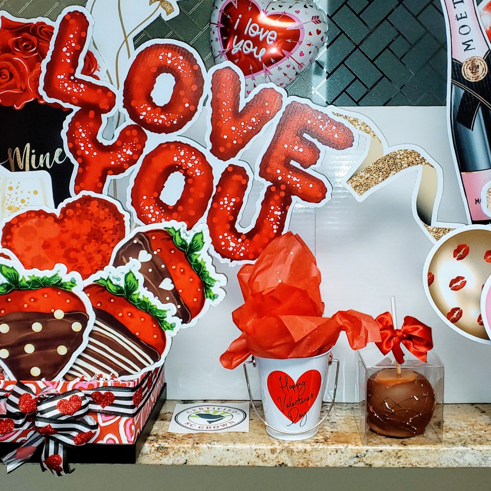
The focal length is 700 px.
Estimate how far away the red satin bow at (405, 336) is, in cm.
94.8
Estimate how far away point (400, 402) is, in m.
0.918
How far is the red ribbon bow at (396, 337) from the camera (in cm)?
94.8
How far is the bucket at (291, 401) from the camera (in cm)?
95.1
